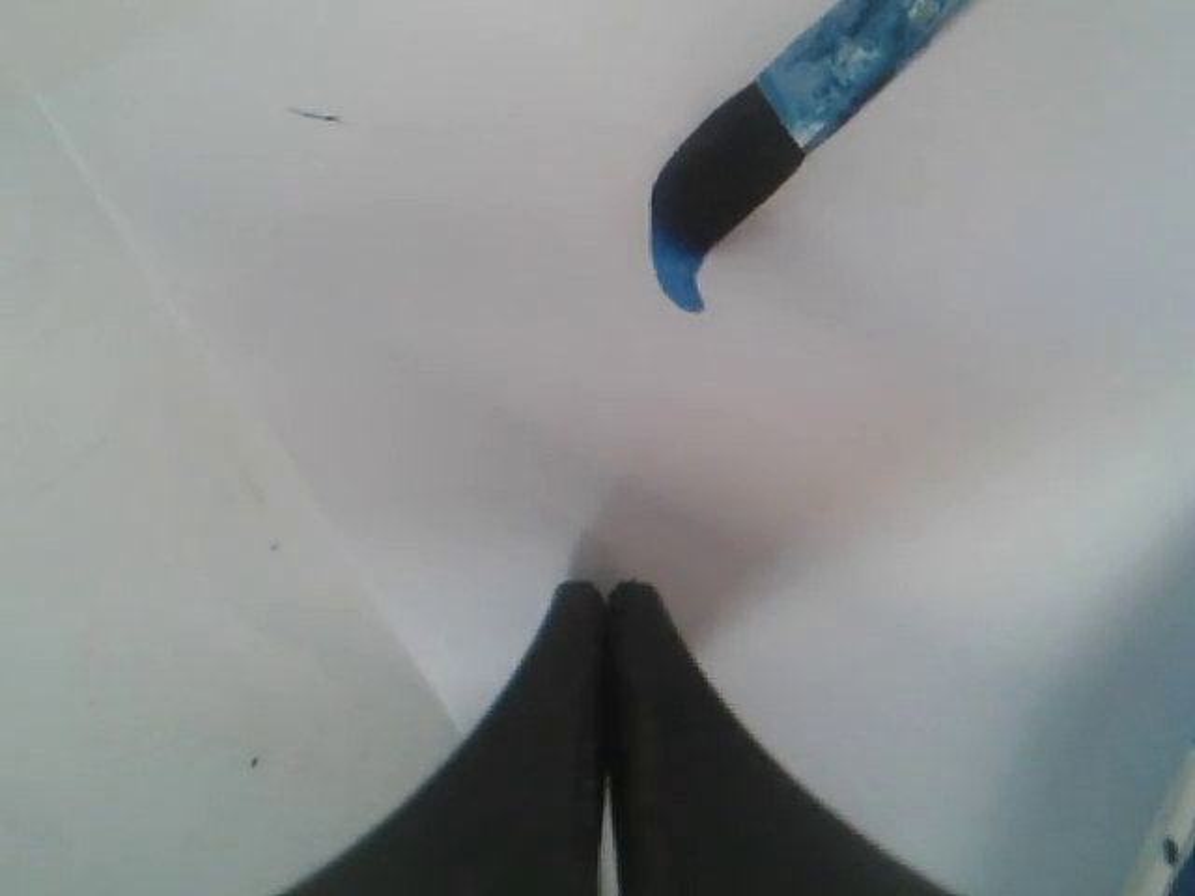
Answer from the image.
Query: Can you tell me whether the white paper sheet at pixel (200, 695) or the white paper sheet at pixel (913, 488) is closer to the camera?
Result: the white paper sheet at pixel (200, 695)
